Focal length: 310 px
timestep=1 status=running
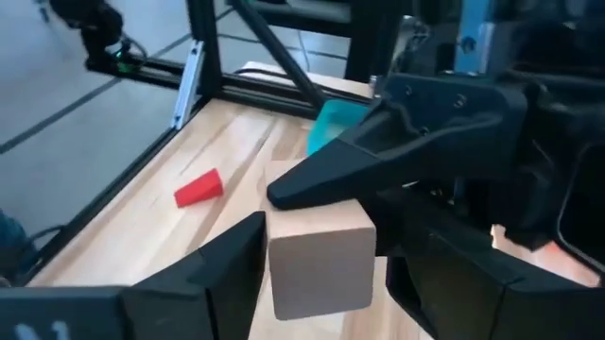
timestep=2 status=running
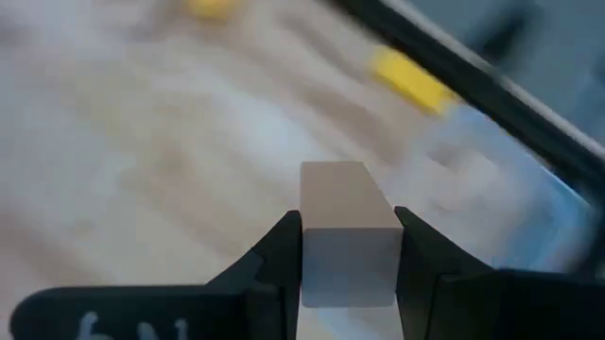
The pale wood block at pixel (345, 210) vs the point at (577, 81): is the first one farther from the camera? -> No.
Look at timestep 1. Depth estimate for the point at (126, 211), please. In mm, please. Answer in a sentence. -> The camera's distance to the point at (126, 211) comes out to 387 mm.
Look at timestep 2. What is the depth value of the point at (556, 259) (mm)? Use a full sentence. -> The z-distance from the camera to the point at (556, 259) is 279 mm.
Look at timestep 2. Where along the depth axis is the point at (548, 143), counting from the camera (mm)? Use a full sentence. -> Measured from the camera, the point at (548, 143) is 282 mm away.
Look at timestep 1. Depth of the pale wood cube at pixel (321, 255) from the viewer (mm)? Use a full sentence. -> The camera's distance to the pale wood cube at pixel (321, 255) comes out to 89 mm.
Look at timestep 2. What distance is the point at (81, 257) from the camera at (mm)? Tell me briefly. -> The camera depth at the point at (81, 257) is 269 mm.
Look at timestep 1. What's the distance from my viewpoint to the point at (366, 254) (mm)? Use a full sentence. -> Along the camera's viewing axis, the point at (366, 254) is 92 mm out.
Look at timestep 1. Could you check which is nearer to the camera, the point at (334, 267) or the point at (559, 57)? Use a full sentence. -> The nearer to the camera, of the point at (334, 267) and the point at (559, 57), is the point at (334, 267).
